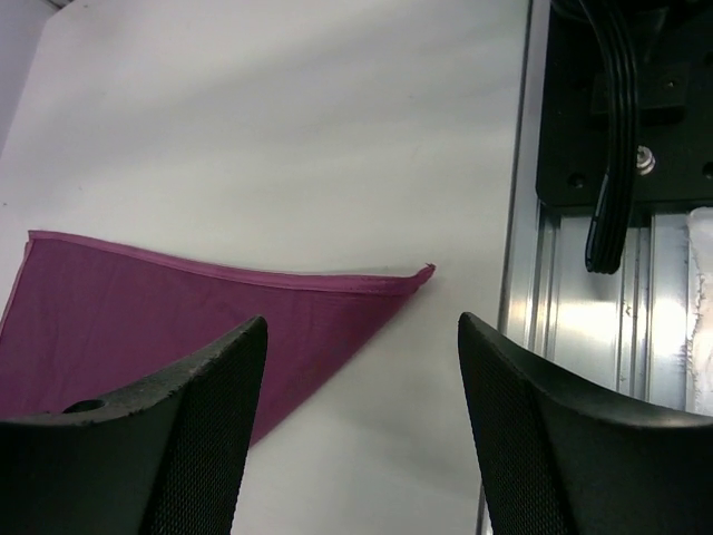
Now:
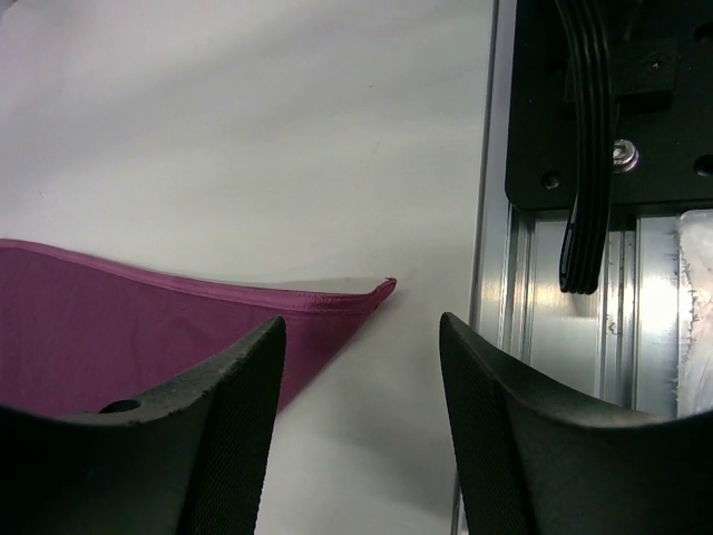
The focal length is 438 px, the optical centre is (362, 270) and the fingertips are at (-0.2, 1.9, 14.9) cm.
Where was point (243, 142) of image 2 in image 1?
[286, 144]
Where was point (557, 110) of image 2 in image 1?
[584, 121]
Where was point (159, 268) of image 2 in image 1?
[202, 257]
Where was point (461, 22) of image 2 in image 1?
[497, 43]
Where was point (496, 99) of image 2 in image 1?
[527, 112]
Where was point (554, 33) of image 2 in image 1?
[581, 55]
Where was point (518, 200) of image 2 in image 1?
[547, 197]
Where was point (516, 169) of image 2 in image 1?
[546, 171]
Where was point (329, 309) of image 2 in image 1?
[374, 290]
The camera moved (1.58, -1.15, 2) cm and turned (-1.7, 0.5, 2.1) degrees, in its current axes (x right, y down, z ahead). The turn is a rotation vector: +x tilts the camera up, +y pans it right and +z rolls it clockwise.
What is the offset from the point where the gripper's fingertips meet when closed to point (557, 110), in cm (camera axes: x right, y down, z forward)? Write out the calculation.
In image 1: (584, 121)
Lens distortion: small
With the camera's turn undone = (584, 121) rotated by (1.7, -0.5, -2.1) degrees = (576, 99)
Parallax in x = 576 - 557 = 19 px
Pixels from centre = 576 - 362 = 214 px
Depth = (focal length × move right - pixels from centre × move ahead) / parallax = (438 × 1.58 - 214 × 2) / 19 = (692.04 - 428) / 19 = 264.04 / 19 = 13.9 cm
Right of the camera = (x - centre x) × depth / focal length = (557 - 362) × 13.9 / 438 = 6.2 cm
Down from the camera = (y - centre y) × depth / focal length = (110 - 270) × 13.9 / 438 = -5.1 cm
From the fingertips = (right, down, depth) - fingertips = (6.2, -5.1, 13.9) - (-0.2, 1.9, 14.9) = (6.4, -7.0, -1.0) cm
Is that point where the fingertips would close? no
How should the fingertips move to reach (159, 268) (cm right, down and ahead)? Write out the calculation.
In image 1: (202, 257)
Lens distortion: small
With the camera's turn undone = (202, 257) rotated by (1.7, -0.5, -2.1) degrees = (197, 250)
Parallax in x = 197 - 159 = 38 px
Pixels from centre = 197 - 362 = -165 px
Depth = (focal length × move right - pixels from centre × move ahead) / parallax = (438 × 1.58 - (-165) × 2) / 38 = (692.04 - (-330)) / 38 = 1022.04 / 38 = 26.9 cm
Right of the camera = (x - centre x) × depth / focal length = (159 - 362) × 26.9 / 438 = -12.5 cm
Down from the camera = (y - centre y) × depth / focal length = (268 - 270) × 26.9 / 438 = -0.1 cm
From the fingertips = (right, down, depth) - fingertips = (-12.5, -0.1, 26.9) - (-0.2, 1.9, 14.9) = (-12.3, -2.0, 12.0) cm
Is that point where the fingertips would close? no
